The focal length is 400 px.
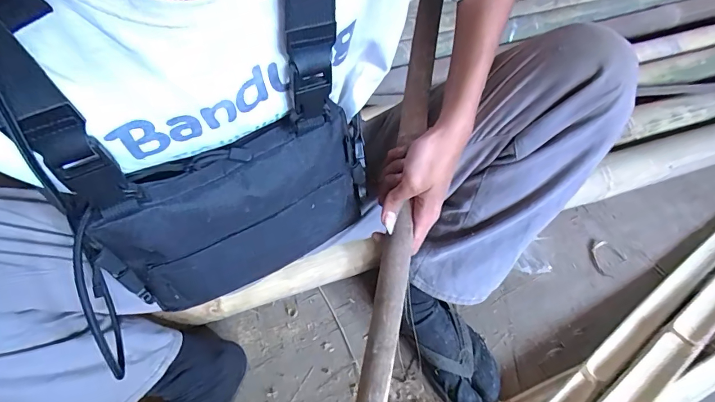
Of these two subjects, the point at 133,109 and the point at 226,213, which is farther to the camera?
the point at 226,213

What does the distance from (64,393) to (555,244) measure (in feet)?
2.468

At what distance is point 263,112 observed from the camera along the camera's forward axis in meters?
0.322

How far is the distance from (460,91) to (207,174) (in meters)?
0.243

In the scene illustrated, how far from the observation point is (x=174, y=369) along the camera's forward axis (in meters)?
0.472

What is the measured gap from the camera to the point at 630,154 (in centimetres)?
82.7

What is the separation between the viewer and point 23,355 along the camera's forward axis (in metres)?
0.370

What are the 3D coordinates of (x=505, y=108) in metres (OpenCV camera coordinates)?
(0.148, -0.092, 0.399)

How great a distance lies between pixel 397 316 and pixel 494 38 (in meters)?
0.280

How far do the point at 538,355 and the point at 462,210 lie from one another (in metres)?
0.292

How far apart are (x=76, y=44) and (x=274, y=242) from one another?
0.229 meters

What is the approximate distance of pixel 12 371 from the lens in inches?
14.29

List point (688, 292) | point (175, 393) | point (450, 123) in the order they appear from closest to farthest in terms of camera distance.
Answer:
point (450, 123), point (175, 393), point (688, 292)

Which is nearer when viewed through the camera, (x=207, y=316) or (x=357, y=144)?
(x=357, y=144)

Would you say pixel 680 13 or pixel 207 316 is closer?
pixel 207 316

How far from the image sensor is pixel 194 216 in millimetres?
329

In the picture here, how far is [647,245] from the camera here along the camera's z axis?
73.4 centimetres

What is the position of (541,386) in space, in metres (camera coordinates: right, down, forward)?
(0.258, 0.260, 0.560)

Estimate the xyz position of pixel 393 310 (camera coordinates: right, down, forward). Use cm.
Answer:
(3.4, 10.5, 38.2)

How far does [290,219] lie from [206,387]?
0.259 m

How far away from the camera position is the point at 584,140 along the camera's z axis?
0.389 metres

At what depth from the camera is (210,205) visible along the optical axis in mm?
332

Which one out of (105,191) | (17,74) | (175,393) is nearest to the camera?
(17,74)
